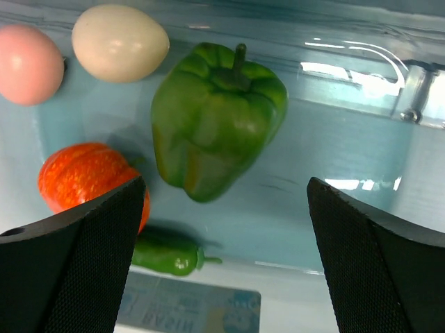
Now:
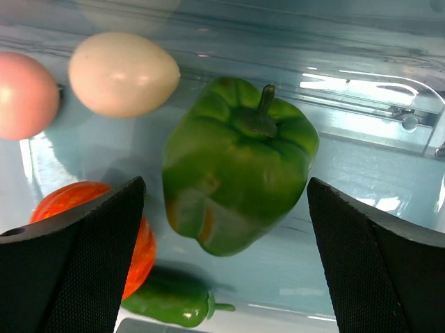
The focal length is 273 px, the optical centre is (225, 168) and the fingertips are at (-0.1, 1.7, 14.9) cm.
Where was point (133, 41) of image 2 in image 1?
[129, 11]
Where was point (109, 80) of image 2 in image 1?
[107, 46]
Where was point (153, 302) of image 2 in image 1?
[148, 253]
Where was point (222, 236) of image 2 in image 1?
[202, 180]
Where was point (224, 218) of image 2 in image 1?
[205, 161]
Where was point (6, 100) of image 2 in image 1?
[17, 67]
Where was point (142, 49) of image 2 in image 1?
[136, 20]
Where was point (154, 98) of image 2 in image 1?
[146, 64]
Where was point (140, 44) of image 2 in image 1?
[134, 14]
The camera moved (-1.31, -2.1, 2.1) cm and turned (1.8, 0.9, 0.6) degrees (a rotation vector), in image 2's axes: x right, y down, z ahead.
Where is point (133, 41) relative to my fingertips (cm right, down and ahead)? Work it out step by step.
Match in image 1: (129, 11)
Lens distortion: small
Without the rotation = (129, 11) rotated by (-1.8, -0.9, -0.6) degrees = (124, 22)
Parallax in y = 22 − 41 = -19 px
Pixels from centre = 22 − 168 = -146 px
Depth = (focal length × move down − pixels from centre × move ahead) ÷ parallax = (273 × (-2.1) − (-146) × 2.1) ÷ (-19) = (-573.3 − (-306.6)) ÷ (-19) = -266.7 ÷ (-19) = 14.0 cm
Right of the camera = (x − centre x) × depth ÷ focal length = (133 − 225) × 14.0 ÷ 273 = -4.7 cm
Down from the camera = (y − centre y) × depth ÷ focal length = (41 − 168) × 14.0 ÷ 273 = -6.5 cm
From the fingertips = (right, down, depth) − fingertips = (-4.7, -6.5, 14.0) − (-0.1, 1.7, 14.9) = (-4.6, -8.2, -0.9) cm
Between the fingers? no
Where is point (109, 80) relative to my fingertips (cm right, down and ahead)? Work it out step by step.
Match in image 1: (107, 46)
Lens distortion: small
Without the rotation = (107, 46) rotated by (-1.8, -0.9, -0.6) degrees = (102, 57)
Parallax in y = 57 − 80 = -23 px
Pixels from centre = 57 − 168 = -111 px
Depth = (focal length × move down − pixels from centre × move ahead) ÷ parallax = (273 × (-2.1) − (-111) × 2.1) ÷ (-23) = (-573.3 − (-233.1)) ÷ (-23) = -340.2 ÷ (-23) = 14.8 cm
Right of the camera ≈ -6.4 cm
Down from the camera ≈ -4.9 cm
From the fingertips = (right, down, depth) − fingertips = (-6.4, -4.9, 14.8) − (-0.1, 1.7, 14.9) = (-6.3, -6.6, -0.1) cm
Between the fingers? no
